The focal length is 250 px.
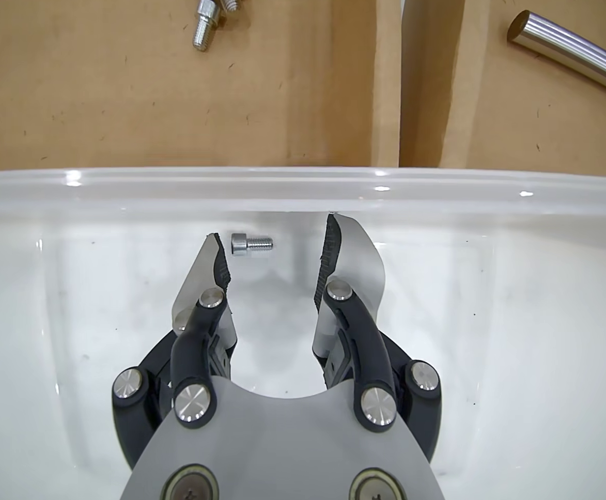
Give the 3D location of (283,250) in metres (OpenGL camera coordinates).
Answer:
(-0.013, 0.000, -0.140)

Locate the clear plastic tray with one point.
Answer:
(310,186)

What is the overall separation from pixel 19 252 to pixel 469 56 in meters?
0.24

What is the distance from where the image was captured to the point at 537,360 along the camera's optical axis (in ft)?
0.52

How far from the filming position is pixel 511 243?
0.15 meters

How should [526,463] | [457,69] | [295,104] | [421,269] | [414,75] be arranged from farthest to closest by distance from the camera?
1. [526,463]
2. [421,269]
3. [295,104]
4. [414,75]
5. [457,69]

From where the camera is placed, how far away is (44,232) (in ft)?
0.43

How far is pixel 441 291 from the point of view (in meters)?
0.15

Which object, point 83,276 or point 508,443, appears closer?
point 83,276

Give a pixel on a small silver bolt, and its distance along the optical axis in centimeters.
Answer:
(251, 245), 13.4 centimeters

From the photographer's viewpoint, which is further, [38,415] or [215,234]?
[38,415]

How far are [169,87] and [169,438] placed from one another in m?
0.15

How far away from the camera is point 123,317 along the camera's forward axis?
142mm

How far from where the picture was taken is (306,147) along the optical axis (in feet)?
0.42

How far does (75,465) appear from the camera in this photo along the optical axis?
15.7 cm

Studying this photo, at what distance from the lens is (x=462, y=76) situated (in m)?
0.07

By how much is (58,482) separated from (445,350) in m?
0.28

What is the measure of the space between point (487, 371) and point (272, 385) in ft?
0.45

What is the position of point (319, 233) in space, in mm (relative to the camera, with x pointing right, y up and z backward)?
(7, 9, -139)
